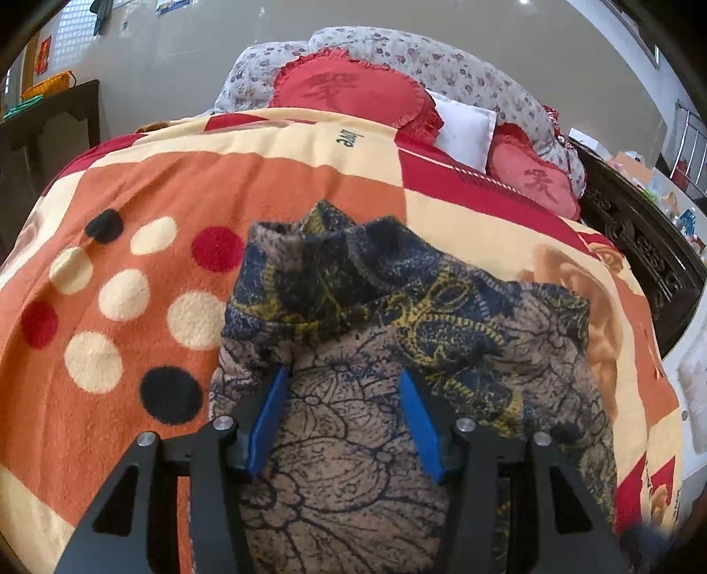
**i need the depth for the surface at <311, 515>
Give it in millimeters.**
73

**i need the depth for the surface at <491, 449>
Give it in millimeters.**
61

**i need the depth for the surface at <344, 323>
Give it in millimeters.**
111

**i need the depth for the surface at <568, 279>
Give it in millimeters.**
157

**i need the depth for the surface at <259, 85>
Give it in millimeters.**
538

